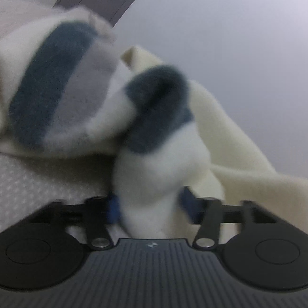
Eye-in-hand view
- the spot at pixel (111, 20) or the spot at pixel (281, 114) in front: the spot at pixel (281, 114)
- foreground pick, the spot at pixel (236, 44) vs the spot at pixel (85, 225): the spot at pixel (85, 225)
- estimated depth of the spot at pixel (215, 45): 30.5 inches
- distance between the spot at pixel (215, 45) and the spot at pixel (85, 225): 39.2 inches
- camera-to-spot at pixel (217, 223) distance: 3.0 inches
